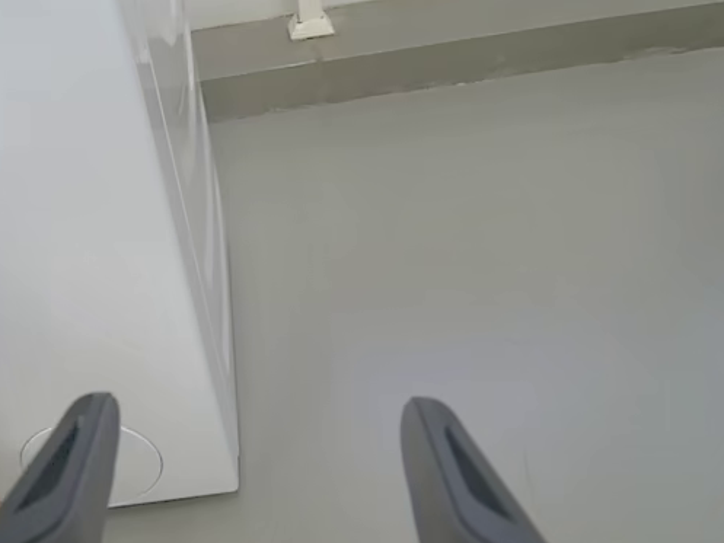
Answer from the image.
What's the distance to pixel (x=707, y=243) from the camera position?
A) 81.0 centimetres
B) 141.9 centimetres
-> A)
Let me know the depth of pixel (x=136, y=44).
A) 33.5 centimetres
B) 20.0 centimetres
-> A)
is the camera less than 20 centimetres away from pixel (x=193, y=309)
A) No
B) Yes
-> A)
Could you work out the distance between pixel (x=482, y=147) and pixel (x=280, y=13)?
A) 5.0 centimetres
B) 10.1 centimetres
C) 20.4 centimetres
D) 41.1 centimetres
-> D)
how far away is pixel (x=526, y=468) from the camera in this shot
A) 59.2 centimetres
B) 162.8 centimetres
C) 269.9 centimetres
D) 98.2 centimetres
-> A)
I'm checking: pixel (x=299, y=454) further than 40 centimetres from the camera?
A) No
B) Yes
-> B)
